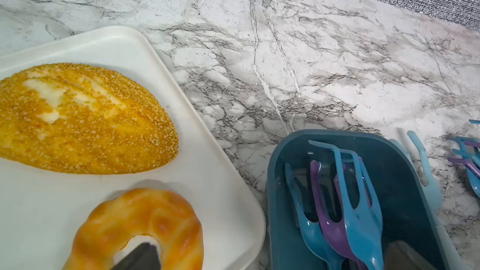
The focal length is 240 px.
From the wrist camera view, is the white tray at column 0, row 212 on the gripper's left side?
Yes
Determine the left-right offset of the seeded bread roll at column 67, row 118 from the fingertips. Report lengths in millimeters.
163 millimeters to the left
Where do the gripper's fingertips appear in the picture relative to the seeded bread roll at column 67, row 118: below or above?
Below
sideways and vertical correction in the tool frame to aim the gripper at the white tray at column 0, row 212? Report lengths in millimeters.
223 millimeters to the left, then 68 millimeters down
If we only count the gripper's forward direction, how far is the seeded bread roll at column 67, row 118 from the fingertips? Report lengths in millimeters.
Roughly 112 millimeters
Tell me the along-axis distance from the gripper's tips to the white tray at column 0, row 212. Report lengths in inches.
Roughly 3.3 inches
